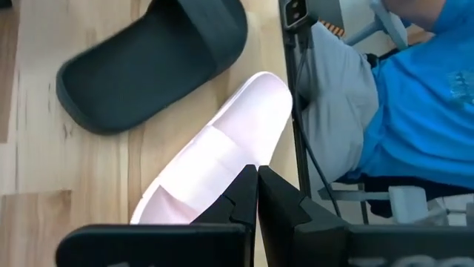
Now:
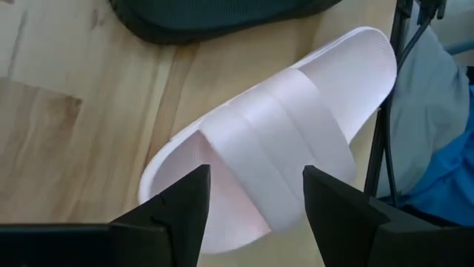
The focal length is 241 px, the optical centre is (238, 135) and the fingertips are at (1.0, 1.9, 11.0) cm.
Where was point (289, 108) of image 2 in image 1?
[215, 156]
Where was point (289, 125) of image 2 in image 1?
[219, 166]
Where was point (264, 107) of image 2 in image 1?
[198, 160]
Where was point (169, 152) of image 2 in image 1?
[144, 205]
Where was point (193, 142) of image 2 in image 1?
[159, 192]
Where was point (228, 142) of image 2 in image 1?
[182, 190]
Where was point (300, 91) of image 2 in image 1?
[219, 143]
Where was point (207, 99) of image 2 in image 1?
[161, 157]
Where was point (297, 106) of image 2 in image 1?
[220, 153]
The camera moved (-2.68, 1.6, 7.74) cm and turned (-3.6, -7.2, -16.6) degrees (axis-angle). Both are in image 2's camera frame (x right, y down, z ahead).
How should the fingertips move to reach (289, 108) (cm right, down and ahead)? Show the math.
In image 1: (215, 156)
Lens distortion: small
With the camera's turn undone = (215, 156) rotated by (3.6, 7.2, 16.6) degrees = (242, 138)
Parallax in x = 242 - 289 = -47 px
Pixels from centre = 242 - 238 = 4 px
Depth = (focal length · move right - pixels from centre · move ahead) / parallax = (241 · (-2.68) - 4 · 7.74) / (-47) = (-645.88 - 30.96) / (-47) = -676.84 / (-47) = 14.4 cm
Right of the camera = (x - centre x) · depth / focal length = (289 - 238) · 14.4 / 241 = 3.0 cm
Down from the camera = (y - centre y) · depth / focal length = (108 - 135) · 14.4 / 241 = -1.6 cm
Offset = (right, down, depth) - fingertips = (3.0, -1.6, 14.4) - (1.0, 1.9, 11.0) = (2.0, -3.5, 3.4) cm
Is that point where the fingertips would close? no
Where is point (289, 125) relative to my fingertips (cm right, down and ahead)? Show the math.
In image 1: (219, 166)
Lens distortion: small
With the camera's turn undone = (219, 166) rotated by (3.6, 7.2, 16.6) degrees = (243, 149)
Parallax in x = 243 - 289 = -46 px
Pixels from centre = 243 - 238 = 5 px
Depth = (focal length · move right - pixels from centre · move ahead) / parallax = (241 · (-2.68) - 5 · 7.74) / (-46) = (-645.88 - 38.7) / (-46) = -684.58 / (-46) = 14.9 cm
Right of the camera = (x - centre x) · depth / focal length = (289 - 238) · 14.9 / 241 = 3.2 cm
Down from the camera = (y - centre y) · depth / focal length = (125 - 135) · 14.9 / 241 = -0.6 cm
Offset = (right, down, depth) - fingertips = (3.2, -0.6, 14.9) - (1.0, 1.9, 11.0) = (2.2, -2.5, 3.9) cm
Is that point where the fingertips would close? no
